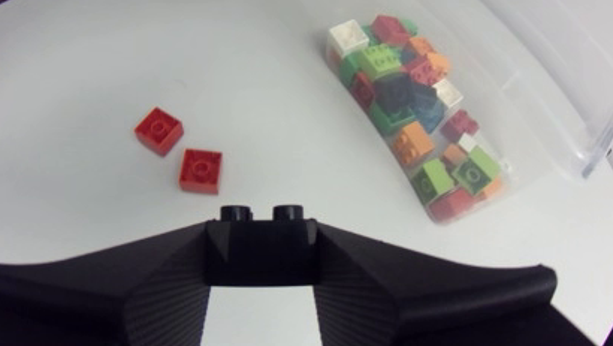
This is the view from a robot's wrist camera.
[request] Ranking the point at (509, 108) and the point at (38, 238) by distance from the camera, which comes out farther?
[reply] The point at (38, 238).
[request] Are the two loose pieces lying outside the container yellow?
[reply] No, the two loose pieces are red.
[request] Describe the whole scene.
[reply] A black gripper reaches in from the bottom of the view over a pale surface. Two red toy bricks lie on the surface to the left. A clear container at the upper right holds bricks in green, orange, red, white and dark blue.
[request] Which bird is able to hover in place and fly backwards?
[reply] The hummingbird
[request] Estimate how far from the lens the red bricks @ (157, 129) is.
[reply] 28 cm.
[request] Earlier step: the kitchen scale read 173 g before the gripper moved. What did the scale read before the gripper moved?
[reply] 173 g
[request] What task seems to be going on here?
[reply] Probably picking up or sorting toy bricks
